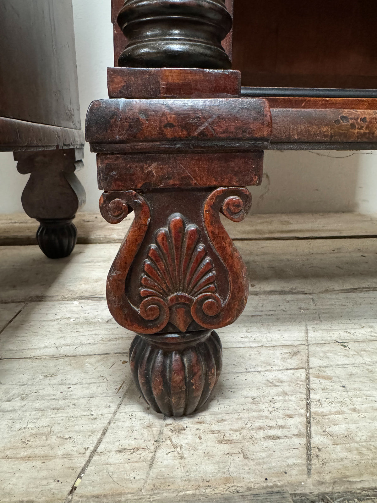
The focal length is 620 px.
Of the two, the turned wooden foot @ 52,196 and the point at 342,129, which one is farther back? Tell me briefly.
Farther: the turned wooden foot @ 52,196
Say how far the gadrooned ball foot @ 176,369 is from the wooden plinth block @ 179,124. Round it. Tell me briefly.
They're about 17 cm apart.
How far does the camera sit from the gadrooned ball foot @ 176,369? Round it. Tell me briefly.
The depth is 45 cm.
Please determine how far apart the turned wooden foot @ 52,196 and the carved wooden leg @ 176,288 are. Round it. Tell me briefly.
I'd say 42 cm.
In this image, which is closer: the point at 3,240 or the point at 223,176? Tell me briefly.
It's the point at 223,176.
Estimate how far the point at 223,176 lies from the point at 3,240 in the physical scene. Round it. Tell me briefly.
The distance is about 60 cm.
